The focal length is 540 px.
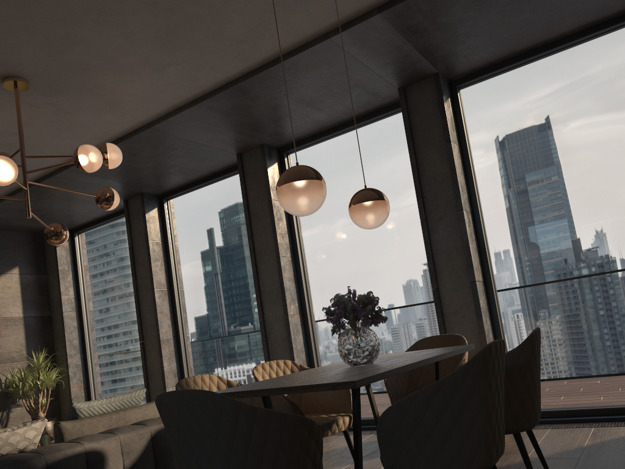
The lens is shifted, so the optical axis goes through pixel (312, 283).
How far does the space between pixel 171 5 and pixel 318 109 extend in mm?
1929

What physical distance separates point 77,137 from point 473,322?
3.87 meters

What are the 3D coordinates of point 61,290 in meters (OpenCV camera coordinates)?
(-3.52, 0.10, 7.57)

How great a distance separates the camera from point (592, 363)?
420cm

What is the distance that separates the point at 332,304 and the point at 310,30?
6.91 feet

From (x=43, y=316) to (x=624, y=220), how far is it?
718 centimetres

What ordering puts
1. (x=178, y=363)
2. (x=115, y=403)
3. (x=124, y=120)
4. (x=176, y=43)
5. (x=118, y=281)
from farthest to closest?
(x=118, y=281) → (x=178, y=363) → (x=124, y=120) → (x=176, y=43) → (x=115, y=403)

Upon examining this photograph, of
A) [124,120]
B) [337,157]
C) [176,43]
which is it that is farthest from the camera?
[337,157]

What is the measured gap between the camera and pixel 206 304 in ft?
21.1

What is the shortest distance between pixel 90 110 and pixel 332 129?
2.27 m

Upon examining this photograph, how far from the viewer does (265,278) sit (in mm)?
5620

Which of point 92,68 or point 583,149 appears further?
point 583,149

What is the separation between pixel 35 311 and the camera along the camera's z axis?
7554 mm

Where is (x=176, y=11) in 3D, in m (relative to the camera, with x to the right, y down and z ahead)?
(-0.85, -1.69, 3.34)

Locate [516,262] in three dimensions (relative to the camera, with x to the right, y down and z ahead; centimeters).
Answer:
(171, -18, 451)

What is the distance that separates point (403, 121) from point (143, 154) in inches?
102

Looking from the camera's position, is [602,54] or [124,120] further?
[124,120]

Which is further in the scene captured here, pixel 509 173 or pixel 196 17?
pixel 509 173

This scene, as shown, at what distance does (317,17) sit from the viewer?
3.62 m

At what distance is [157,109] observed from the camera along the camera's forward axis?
4.59 metres

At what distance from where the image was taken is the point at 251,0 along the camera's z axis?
3346mm

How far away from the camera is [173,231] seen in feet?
22.2

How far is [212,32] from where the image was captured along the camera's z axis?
11.8ft
